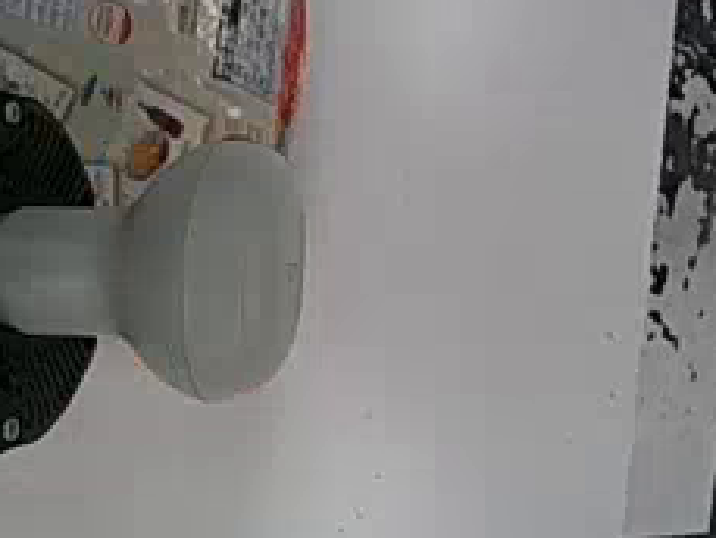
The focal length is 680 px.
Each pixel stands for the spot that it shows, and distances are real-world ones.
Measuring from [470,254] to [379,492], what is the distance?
140 mm

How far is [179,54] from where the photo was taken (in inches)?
9.96

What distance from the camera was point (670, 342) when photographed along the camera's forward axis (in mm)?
1723

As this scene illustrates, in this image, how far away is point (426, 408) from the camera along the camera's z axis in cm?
37.8

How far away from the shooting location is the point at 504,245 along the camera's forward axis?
15.89 inches

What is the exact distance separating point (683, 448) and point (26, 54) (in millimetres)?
1876

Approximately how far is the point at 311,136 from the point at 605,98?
8.44 inches

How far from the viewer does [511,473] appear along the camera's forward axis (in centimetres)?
41.4

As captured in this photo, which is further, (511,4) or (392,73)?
(511,4)

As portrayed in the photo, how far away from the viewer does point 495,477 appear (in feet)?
1.334

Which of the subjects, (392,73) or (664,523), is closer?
(392,73)

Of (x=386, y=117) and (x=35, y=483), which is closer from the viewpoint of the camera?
(x=35, y=483)

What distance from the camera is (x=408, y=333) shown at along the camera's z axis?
14.55 inches

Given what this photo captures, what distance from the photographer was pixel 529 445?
42.1 cm

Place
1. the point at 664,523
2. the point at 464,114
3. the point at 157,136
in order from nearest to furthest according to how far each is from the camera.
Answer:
1. the point at 157,136
2. the point at 464,114
3. the point at 664,523

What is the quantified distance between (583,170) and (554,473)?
19.0 cm

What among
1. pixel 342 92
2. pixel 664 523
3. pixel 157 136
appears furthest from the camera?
pixel 664 523

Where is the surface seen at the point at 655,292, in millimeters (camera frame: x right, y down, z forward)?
(708, 56, 1680)

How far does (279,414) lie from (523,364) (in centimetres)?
16.2

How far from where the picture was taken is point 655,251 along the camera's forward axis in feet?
5.490

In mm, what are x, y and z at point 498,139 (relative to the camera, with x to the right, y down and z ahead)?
(80, -75, 399)

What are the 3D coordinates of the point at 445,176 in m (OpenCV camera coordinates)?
(0.048, -0.051, 0.380)

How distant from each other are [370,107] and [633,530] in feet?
5.378
